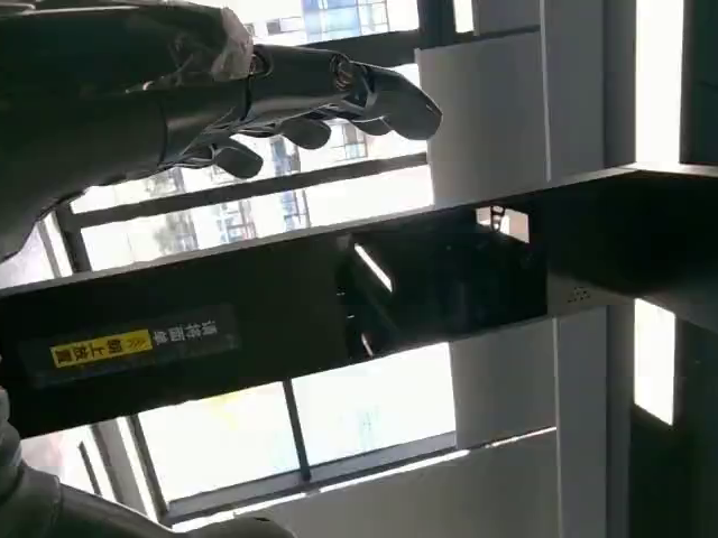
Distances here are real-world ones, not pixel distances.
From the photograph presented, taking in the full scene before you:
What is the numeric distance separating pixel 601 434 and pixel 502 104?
170.9 cm

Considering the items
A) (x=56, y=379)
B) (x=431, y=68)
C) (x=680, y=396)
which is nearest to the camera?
(x=56, y=379)

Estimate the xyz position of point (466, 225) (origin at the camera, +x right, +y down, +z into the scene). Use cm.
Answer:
(10.4, -4.2, 48.1)

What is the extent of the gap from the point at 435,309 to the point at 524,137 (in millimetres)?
2065

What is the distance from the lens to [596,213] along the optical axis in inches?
19.84

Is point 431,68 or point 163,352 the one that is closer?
point 163,352

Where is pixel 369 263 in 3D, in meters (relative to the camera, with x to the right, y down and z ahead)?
(0.009, -0.005, 0.471)

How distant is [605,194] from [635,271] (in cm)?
9.1

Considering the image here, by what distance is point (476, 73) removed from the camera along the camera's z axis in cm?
223.8

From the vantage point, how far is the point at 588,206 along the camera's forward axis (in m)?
0.501

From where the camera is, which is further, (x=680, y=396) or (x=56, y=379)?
(x=680, y=396)

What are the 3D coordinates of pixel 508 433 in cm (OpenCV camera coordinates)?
(80.5, 89.1, 264.8)

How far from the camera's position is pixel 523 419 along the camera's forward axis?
8.629 feet

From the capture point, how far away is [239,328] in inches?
18.18

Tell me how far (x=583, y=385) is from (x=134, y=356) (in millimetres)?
2417

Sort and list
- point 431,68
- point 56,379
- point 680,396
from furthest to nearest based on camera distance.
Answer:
1. point 431,68
2. point 680,396
3. point 56,379

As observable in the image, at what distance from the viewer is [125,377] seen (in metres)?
0.451

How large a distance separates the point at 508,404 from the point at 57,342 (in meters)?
2.498

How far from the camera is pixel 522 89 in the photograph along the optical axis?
7.429 ft

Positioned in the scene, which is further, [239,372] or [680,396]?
[680,396]

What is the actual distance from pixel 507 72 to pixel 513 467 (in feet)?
6.781

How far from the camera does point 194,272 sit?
0.442 m

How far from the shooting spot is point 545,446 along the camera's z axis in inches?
106.27
